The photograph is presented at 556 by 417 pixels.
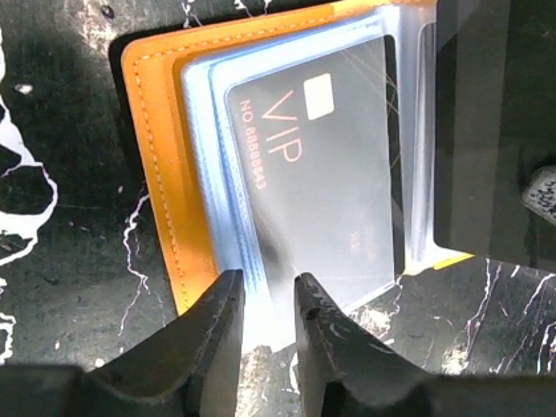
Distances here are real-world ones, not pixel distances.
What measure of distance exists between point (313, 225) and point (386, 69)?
0.162 feet

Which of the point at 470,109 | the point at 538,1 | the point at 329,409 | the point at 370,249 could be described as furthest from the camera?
the point at 370,249

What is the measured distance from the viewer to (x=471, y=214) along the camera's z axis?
168 mm

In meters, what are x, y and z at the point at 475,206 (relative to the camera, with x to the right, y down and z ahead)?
(0.063, -0.001, 0.165)

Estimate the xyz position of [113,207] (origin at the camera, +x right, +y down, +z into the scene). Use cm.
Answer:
(-4.4, 0.0, 13.8)

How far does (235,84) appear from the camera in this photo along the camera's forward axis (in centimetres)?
12.6

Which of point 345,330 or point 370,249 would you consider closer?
point 345,330

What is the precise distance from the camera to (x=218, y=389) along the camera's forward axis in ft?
0.268

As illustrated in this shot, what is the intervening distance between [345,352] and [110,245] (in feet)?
0.266

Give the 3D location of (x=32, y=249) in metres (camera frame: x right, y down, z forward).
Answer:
(-0.063, 0.010, 0.132)

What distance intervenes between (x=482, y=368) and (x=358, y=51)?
20.0cm

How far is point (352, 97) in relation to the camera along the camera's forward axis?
14.5 centimetres

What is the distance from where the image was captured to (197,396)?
6.2 centimetres

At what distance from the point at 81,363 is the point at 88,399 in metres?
0.130

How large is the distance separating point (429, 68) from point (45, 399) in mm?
143

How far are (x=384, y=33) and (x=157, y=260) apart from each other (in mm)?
91

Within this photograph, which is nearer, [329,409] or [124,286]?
[329,409]

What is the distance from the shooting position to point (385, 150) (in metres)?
0.158

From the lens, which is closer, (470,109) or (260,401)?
(470,109)

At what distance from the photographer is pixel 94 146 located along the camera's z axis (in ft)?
0.425

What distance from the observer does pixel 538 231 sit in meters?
0.157

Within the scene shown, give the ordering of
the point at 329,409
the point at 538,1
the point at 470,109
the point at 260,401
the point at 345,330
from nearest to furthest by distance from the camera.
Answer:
the point at 329,409, the point at 345,330, the point at 538,1, the point at 470,109, the point at 260,401

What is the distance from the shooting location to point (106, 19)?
0.119 m
